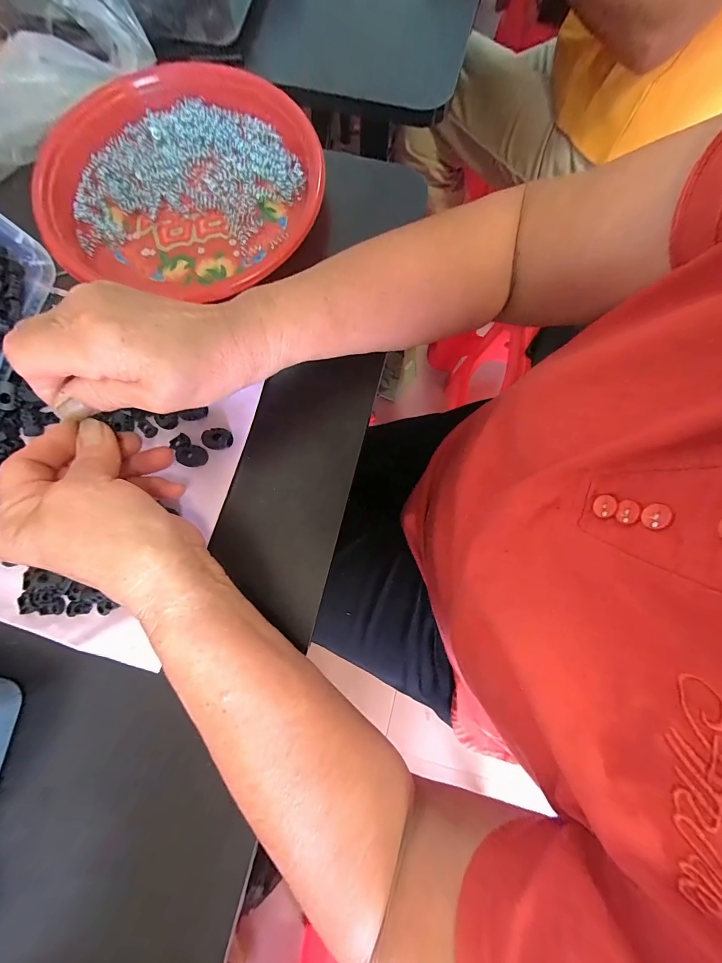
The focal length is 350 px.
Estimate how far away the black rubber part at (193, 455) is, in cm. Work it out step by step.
Endpoints: (175, 456), (208, 456)
Physical size: about 2.6 cm
Size in pixels = 208 - 175 = 33 px
Depth = focal length * physical size / size in pixels = 350 * 2.6 / 33 = 27.6 cm
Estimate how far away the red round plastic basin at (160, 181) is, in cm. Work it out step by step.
Endpoints: (30, 187), (325, 185)
Physical size: about 25.8 cm
Size in pixels = sqrt((325 - 30)^2 + (187 - 185)^2) = 295 px
Depth = focal length * physical size / size in pixels = 350 * 25.8 / 295 = 30.6 cm
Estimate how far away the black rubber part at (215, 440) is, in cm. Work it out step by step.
Endpoints: (201, 438), (233, 438)
Physical size: about 2.5 cm
Size in pixels = 233 - 201 = 32 px
Depth = focal length * physical size / size in pixels = 350 * 2.5 / 32 = 27.3 cm
